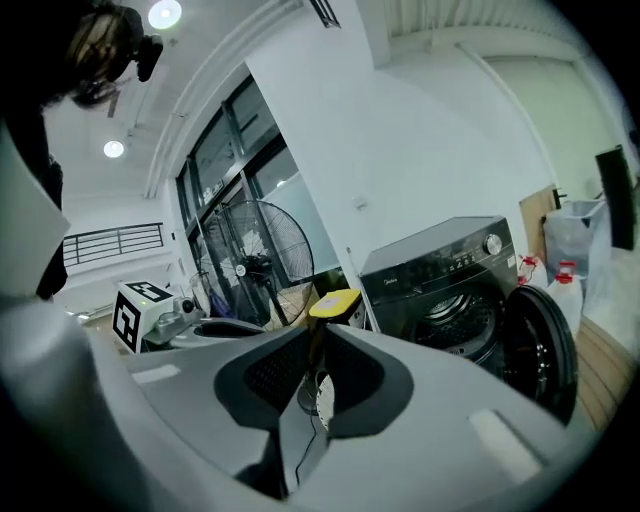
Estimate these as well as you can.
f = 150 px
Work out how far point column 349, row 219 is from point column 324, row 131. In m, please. about 0.84 m
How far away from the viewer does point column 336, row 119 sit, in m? about 1.08 m
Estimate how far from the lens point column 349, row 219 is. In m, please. about 1.24 m
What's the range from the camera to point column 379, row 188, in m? about 1.09 m
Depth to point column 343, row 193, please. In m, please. about 1.21 m
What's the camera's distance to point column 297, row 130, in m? about 1.24 m
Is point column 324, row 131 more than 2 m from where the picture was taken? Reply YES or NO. NO
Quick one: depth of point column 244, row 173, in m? about 1.90 m
